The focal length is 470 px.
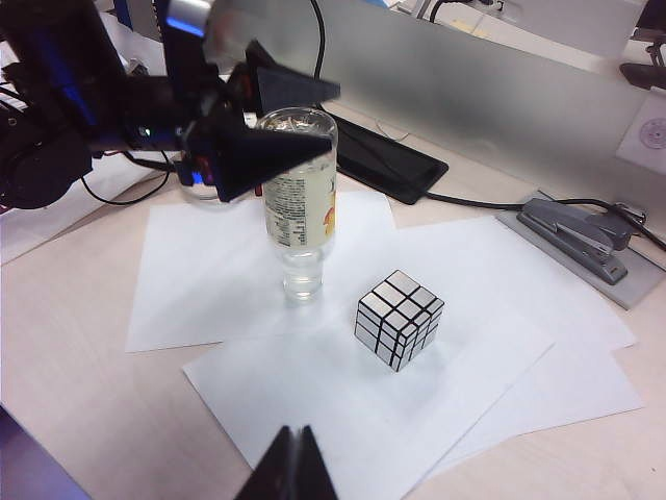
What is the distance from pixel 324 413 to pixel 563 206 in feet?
1.21

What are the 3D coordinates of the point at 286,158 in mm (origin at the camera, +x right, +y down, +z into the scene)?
(-37, -64, 336)

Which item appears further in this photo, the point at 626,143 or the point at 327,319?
the point at 626,143

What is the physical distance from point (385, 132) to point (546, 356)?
16.22 inches

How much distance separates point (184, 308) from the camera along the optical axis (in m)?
0.49

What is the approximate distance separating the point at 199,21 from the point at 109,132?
0.11 meters

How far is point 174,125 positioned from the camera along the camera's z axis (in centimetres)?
34.5

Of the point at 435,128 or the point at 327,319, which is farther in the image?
the point at 435,128

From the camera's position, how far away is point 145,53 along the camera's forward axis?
0.71 m

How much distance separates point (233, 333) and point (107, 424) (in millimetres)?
130

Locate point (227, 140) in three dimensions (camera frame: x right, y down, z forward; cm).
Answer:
(-7.4, -7.1, 31.3)

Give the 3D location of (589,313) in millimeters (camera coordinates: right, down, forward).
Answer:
(266, 69, 506)

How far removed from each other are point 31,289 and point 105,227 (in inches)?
4.11

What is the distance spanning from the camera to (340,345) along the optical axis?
464 mm

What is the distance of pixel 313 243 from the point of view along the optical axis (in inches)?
16.51

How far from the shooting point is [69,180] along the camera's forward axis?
0.36 m

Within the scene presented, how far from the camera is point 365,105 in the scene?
2.489 feet

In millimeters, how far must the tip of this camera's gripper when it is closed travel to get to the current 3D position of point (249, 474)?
323

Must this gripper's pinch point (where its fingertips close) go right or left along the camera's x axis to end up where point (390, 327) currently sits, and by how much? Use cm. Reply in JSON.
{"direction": "right", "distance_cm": 5.4}

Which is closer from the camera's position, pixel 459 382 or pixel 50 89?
pixel 50 89

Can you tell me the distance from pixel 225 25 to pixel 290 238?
0.59m

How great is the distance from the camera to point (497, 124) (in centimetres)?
64.0

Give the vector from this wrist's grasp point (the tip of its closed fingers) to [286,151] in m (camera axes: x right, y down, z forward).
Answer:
(-0.028, -0.105, 0.237)

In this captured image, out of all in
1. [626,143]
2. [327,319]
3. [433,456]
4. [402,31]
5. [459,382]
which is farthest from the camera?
[402,31]

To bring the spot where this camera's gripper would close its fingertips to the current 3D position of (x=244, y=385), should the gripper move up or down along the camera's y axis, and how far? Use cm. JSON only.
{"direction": "down", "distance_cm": 8.8}

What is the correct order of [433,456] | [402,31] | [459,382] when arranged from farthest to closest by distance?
[402,31] → [459,382] → [433,456]

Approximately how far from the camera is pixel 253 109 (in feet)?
1.35
